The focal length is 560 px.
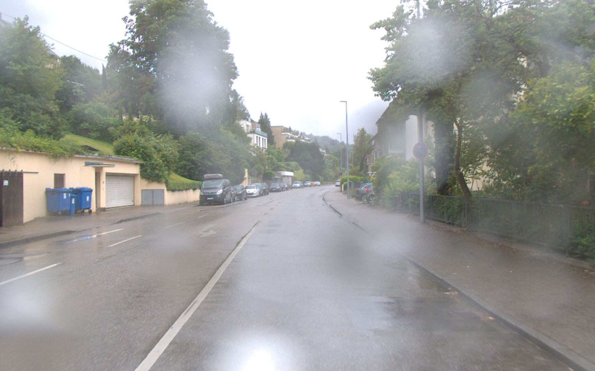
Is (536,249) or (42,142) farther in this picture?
(42,142)

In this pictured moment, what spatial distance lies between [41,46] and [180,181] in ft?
63.2

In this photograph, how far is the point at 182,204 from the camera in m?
44.9

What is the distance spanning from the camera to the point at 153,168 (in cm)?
4127

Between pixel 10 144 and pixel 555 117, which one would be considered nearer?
pixel 555 117

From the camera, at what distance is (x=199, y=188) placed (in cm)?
5281

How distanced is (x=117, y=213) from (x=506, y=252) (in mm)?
23472

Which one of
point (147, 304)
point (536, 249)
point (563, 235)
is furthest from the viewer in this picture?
point (536, 249)

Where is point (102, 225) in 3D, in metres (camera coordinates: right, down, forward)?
(-8.15, 1.61, 23.60)

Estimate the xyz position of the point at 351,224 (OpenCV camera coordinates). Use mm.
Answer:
(2063, 1419, 21500)

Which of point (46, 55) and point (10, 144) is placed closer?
point (10, 144)

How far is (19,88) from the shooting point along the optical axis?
29.1m

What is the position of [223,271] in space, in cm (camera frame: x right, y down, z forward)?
(-131, 144, 995)

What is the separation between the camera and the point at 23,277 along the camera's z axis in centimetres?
987

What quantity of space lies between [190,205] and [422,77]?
100ft

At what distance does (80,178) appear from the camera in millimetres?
31059

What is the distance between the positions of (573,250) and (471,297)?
11.8 feet

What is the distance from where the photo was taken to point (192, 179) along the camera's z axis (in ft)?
179

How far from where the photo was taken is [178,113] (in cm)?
6180

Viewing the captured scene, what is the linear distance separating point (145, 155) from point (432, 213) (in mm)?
26319

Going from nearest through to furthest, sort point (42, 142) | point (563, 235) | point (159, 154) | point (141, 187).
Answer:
point (563, 235), point (42, 142), point (141, 187), point (159, 154)

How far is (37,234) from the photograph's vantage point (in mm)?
18528

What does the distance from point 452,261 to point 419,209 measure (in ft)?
37.6
